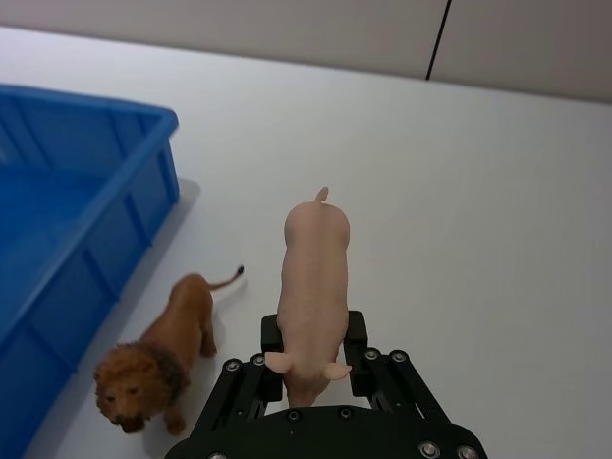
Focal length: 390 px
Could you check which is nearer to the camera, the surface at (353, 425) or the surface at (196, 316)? The surface at (353, 425).
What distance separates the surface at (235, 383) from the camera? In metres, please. 0.137 m.
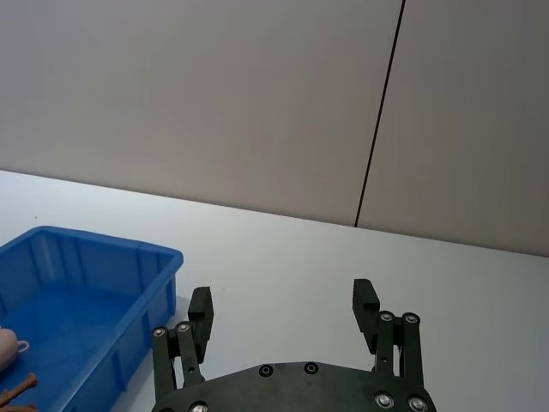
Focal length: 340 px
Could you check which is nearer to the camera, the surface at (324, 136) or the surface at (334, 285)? The surface at (334, 285).
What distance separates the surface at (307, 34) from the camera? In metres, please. 0.479 m.
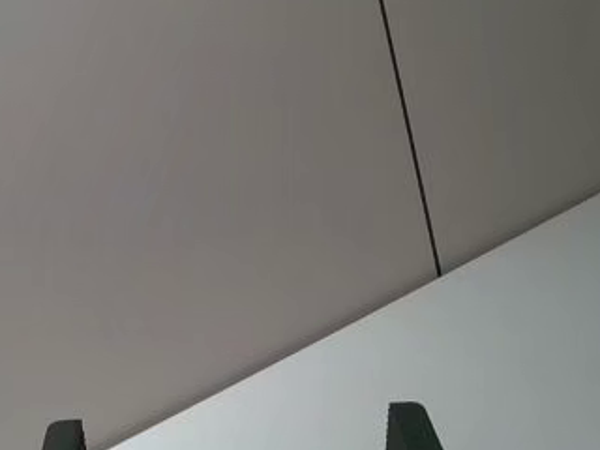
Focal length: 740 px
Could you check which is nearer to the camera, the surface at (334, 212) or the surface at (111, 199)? The surface at (111, 199).
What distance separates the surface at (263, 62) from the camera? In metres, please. 0.571 m.
